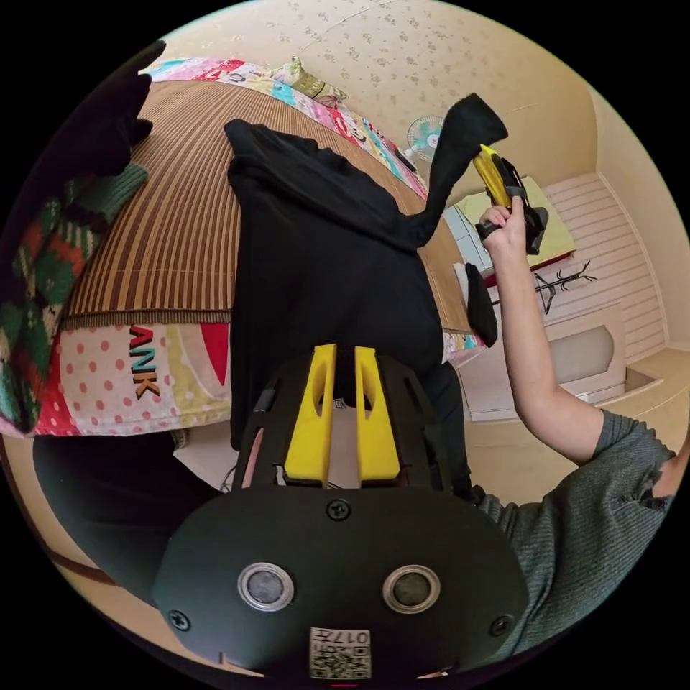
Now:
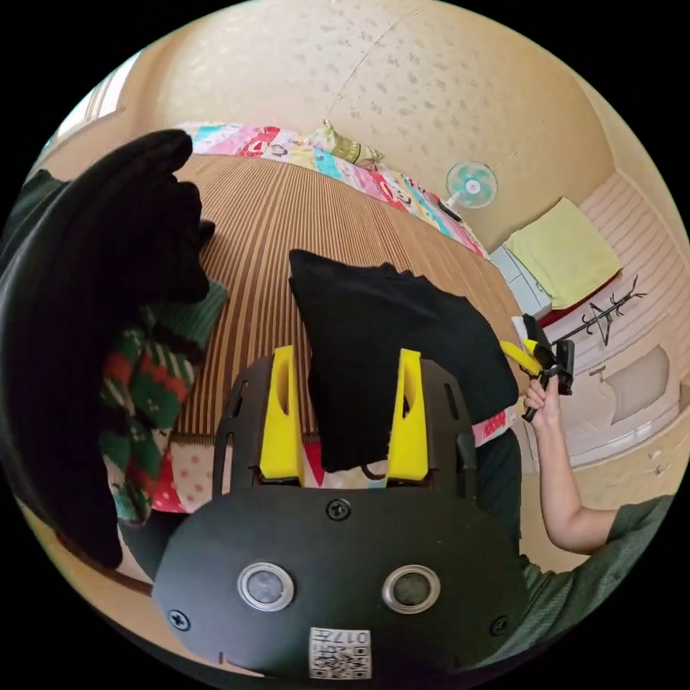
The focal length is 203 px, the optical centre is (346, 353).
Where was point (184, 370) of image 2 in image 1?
[85, 240]
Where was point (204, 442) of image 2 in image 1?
[90, 323]
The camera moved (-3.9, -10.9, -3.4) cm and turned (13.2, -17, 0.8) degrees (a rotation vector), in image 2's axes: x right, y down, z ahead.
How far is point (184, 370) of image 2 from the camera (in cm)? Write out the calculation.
In image 1: (85, 240)
Lens distortion: too large to triangulate
Depth by eye ≈ 20.7 cm
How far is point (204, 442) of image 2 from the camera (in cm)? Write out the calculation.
In image 1: (90, 323)
Lens distortion: too large to triangulate
Depth by eye ≈ 20.6 cm
